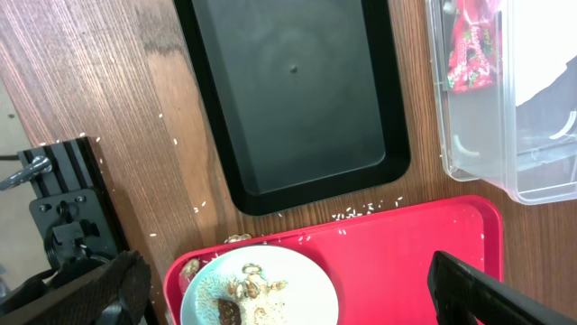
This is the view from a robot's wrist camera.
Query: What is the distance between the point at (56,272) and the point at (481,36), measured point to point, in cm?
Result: I get 49.5 centimeters.
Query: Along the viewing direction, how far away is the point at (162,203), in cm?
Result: About 32.9 centimeters from the camera.
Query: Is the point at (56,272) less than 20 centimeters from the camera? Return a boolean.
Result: false
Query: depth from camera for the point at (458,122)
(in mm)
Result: Approximately 327 millimeters.
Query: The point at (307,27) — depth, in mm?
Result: 303 millimeters, roughly.
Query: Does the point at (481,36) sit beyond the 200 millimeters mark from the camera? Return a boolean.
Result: true
